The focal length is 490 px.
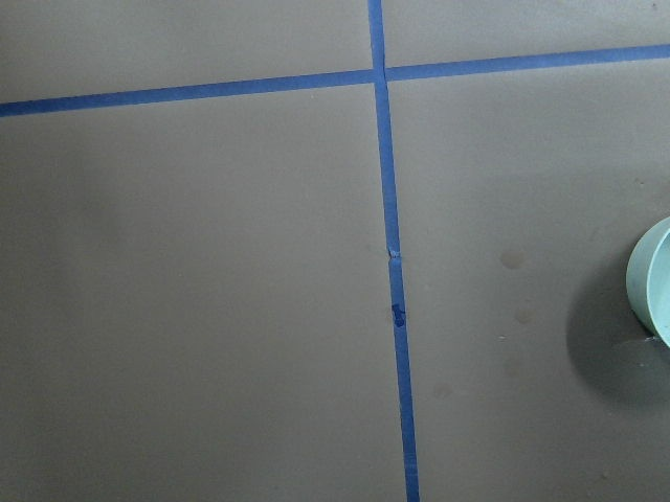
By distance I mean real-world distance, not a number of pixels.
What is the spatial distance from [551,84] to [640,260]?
143 millimetres

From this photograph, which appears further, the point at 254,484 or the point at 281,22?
the point at 254,484

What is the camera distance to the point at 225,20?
0.355 m

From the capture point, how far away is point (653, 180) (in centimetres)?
36.1

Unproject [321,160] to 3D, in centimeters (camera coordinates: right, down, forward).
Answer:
(-1.0, -6.9, 36.1)

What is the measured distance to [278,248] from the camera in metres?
0.366

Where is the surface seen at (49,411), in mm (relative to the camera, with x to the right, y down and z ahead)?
(-221, 122, 375)

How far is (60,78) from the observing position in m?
0.358

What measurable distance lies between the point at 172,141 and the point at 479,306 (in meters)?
0.261

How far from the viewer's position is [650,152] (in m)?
0.359

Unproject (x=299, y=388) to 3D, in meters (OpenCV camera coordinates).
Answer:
(-0.027, 0.103, 0.373)

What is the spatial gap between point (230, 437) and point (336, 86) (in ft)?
0.912

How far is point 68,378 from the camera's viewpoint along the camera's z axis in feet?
1.225

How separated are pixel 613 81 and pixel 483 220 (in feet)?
0.455

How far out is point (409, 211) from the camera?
0.364m

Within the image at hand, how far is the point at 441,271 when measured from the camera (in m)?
0.366

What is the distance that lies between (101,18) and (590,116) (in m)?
0.367

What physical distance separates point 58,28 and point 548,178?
378 millimetres

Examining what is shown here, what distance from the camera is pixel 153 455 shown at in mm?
377
